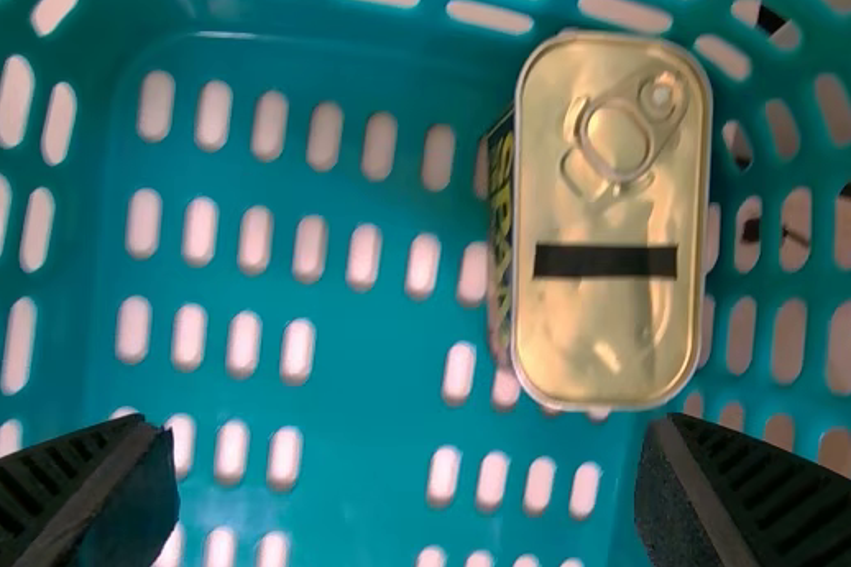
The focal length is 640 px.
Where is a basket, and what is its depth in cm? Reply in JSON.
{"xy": [207, 214], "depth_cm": 20.6}
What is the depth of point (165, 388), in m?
0.210
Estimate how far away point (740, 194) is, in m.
0.195
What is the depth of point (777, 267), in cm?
18.0
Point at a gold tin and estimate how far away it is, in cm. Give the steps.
Location: (598, 152)
Endpoints: (599, 33), (599, 406)
Size in pixels = 406 - 33 = 373 px
True size ≈ 10.1 cm
Distance = focal length × true size / size in pixels = 640 × 10.1 / 373 = 17.3 cm
